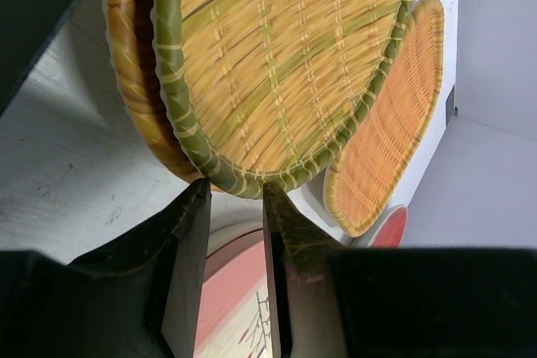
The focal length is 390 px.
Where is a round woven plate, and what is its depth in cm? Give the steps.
Pixel: (362, 178)
Edge pixels: (338, 222), (443, 25)
Size in pixels = sqrt((443 - 338)^2 + (222 - 25)^2) = 223 px
Physical size ≈ 19.9 cm
Distance from the camera = focal length * physical size / size in pixels = 390 * 19.9 / 223 = 34.8 cm
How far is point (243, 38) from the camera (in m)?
0.145
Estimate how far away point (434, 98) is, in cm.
42.1
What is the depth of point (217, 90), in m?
0.142
